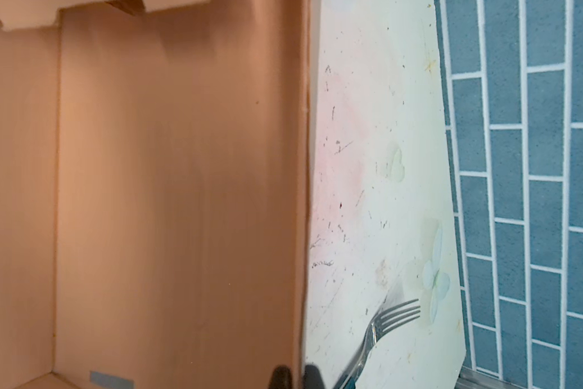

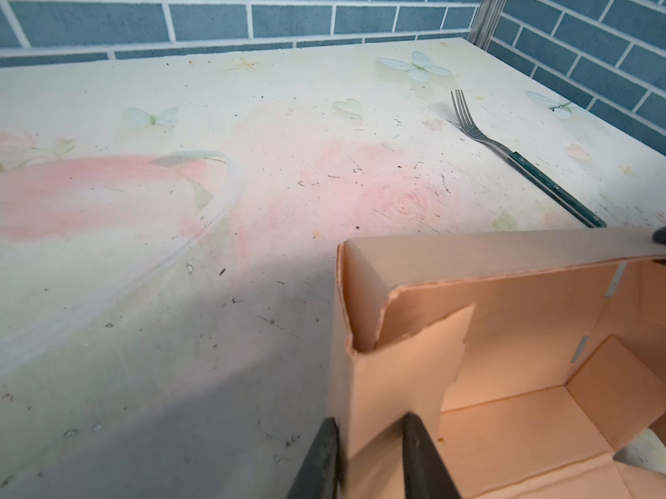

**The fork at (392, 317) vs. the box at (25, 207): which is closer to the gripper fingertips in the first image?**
box

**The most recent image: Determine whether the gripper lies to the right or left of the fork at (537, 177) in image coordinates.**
left

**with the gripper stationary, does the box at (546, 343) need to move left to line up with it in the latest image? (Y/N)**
Y

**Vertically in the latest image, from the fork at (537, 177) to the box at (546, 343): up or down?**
down

